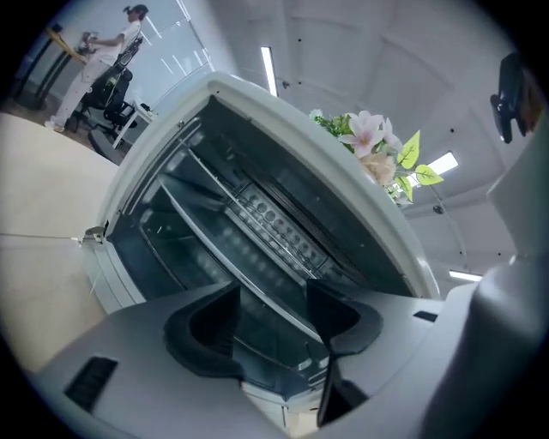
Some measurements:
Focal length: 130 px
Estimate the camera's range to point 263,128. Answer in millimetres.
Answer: ~95 millimetres
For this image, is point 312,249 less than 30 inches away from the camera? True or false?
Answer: true
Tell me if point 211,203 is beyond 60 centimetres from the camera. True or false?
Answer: false
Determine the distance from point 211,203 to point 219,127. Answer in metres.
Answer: ~0.180 metres
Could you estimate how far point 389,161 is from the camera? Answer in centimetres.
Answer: ~15.4 centimetres
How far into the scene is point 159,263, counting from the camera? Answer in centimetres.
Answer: ~14.9 centimetres
